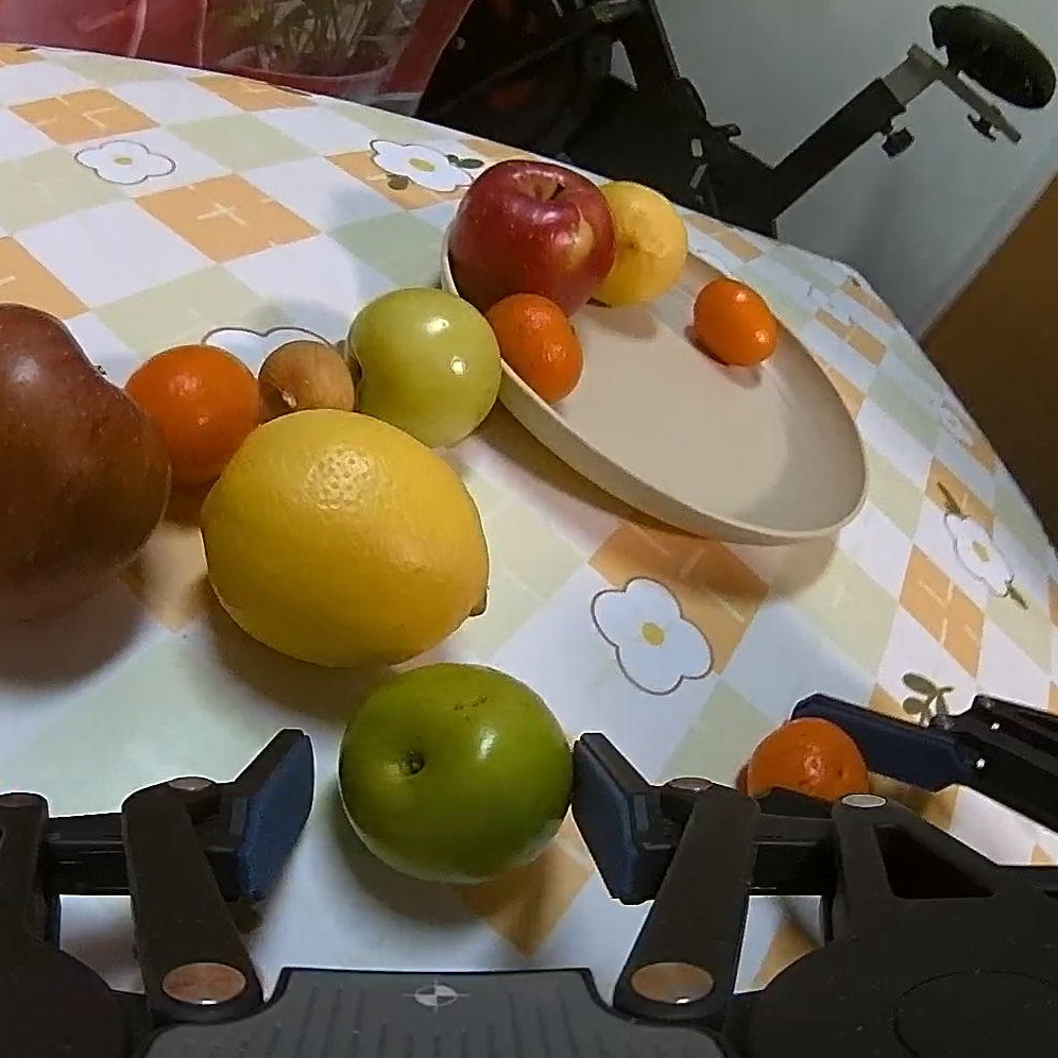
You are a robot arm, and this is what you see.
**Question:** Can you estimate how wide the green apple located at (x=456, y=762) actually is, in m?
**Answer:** 0.041 meters, roughly.

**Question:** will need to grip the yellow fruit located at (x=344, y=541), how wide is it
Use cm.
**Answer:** About 5.8 centimeters, judging by the image.

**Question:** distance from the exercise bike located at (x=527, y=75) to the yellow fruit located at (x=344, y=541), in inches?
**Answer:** That's roughly 51.3 inches.

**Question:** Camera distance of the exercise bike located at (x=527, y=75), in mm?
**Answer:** Depth: 1151 millimeters.

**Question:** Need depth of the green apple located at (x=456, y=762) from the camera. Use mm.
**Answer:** Around 129 millimeters.

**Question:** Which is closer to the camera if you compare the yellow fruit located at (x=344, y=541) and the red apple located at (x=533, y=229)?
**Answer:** I'd say the yellow fruit.

